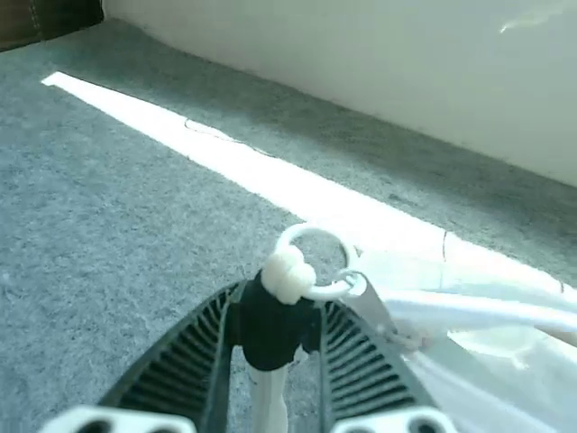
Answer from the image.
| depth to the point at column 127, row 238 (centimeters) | 32.5 |
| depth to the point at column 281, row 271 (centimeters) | 11.1 |
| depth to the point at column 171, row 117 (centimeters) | 47.3 |
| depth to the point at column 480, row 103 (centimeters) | 43.3 |
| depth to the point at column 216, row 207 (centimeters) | 36.0 |
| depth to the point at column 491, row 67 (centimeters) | 40.8 |
